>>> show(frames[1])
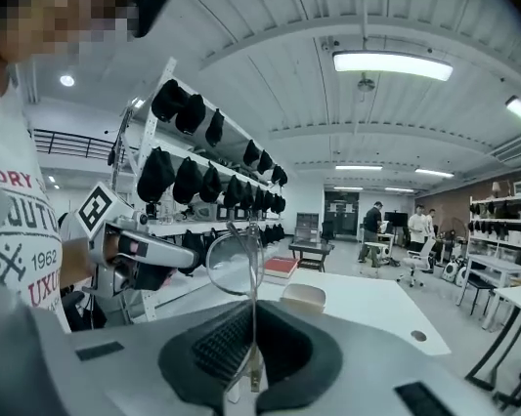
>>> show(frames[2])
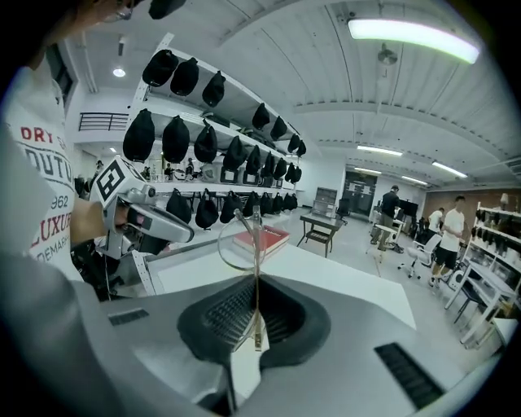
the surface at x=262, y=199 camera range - 1.21m
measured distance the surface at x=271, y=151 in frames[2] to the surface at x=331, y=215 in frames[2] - 4.27m
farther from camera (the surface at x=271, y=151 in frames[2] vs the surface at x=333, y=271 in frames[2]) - The surface at x=271, y=151 in frames[2]
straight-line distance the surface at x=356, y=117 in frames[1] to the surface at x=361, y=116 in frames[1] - 0.23m
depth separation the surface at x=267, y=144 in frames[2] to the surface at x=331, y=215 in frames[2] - 3.04m
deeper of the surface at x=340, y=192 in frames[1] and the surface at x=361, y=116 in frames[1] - The surface at x=340, y=192 in frames[1]
